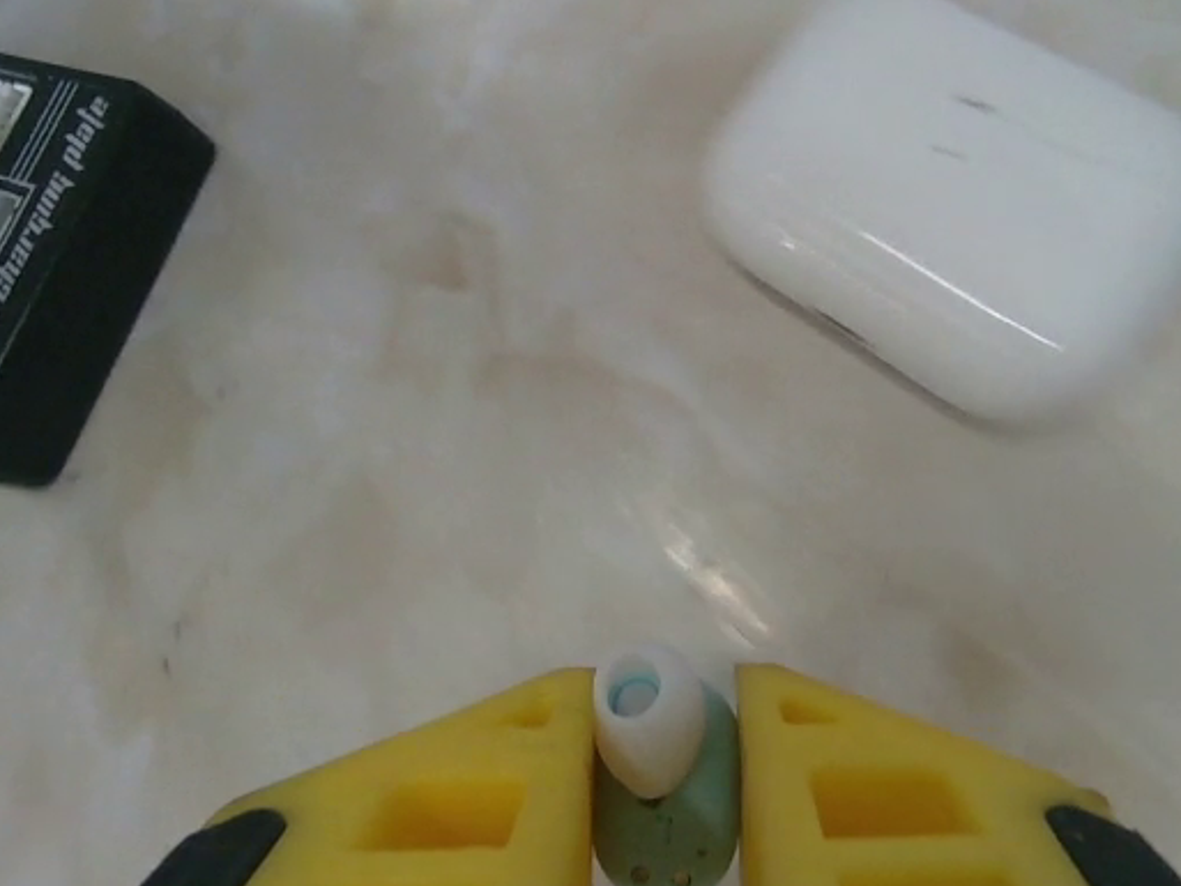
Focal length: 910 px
As a diptych made by cutting this image in two, which panel omits the black box seen at <24, 258>, left or right?
right
Should someone behind the camera, looking the same way, grab the white rounded case seen at <961, 199> with their left or right hand to avoid reaching across their body?
right
